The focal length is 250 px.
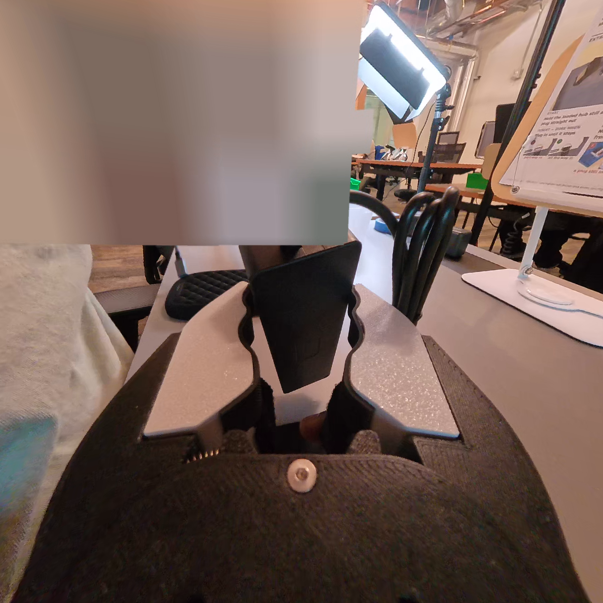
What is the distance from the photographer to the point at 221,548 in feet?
0.134

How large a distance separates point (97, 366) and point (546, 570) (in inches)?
11.69

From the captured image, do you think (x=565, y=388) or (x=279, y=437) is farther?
(x=565, y=388)

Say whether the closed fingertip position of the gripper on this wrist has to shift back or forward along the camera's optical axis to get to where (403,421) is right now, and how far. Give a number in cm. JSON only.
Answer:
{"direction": "back", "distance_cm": 8.1}

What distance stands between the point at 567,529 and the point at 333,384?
17.9cm

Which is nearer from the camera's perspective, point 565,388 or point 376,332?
point 376,332

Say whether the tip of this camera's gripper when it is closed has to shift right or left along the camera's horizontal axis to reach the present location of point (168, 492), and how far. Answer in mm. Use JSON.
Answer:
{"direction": "left", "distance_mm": 24}

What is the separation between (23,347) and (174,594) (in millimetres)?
189

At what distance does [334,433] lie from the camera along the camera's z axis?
0.626 ft

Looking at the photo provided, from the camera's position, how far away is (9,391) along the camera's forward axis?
13.9cm

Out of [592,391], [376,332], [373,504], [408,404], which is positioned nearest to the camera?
[373,504]

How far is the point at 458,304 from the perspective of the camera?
0.403 meters

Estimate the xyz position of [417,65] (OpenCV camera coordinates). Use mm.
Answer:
(321, -652, 700)

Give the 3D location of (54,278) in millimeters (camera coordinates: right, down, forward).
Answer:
(-178, -17, 182)

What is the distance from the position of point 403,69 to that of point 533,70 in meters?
0.978

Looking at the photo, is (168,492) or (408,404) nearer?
(168,492)

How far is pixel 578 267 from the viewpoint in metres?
1.545

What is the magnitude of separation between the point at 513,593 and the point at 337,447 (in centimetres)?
16.0

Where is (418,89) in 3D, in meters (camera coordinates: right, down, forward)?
(0.335, -0.607, 0.722)

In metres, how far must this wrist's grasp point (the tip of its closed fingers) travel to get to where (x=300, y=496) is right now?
0.107

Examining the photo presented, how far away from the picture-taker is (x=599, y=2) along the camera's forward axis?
299.7 centimetres

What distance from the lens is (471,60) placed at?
4.432 metres

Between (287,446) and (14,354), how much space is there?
18.1cm

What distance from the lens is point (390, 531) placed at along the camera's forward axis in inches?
1.69

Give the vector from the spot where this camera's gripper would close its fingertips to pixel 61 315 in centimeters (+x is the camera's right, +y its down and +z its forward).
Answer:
(-17.6, 1.9, 4.1)

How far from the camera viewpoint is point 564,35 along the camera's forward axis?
334.2 centimetres

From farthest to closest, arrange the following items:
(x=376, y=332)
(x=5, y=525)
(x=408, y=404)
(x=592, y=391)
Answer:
(x=592, y=391)
(x=5, y=525)
(x=376, y=332)
(x=408, y=404)
